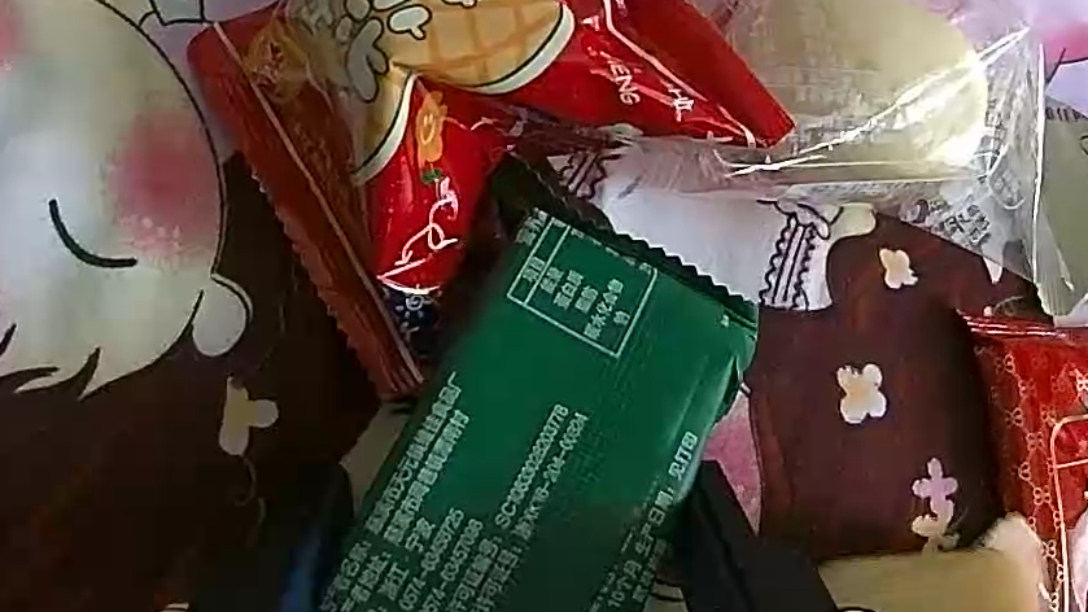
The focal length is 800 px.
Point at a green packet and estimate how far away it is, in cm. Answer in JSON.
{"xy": [503, 553], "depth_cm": 10.0}
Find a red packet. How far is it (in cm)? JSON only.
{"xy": [489, 8], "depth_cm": 9.7}
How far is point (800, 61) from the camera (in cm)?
12.6
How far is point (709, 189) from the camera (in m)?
0.150
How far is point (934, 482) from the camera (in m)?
0.137
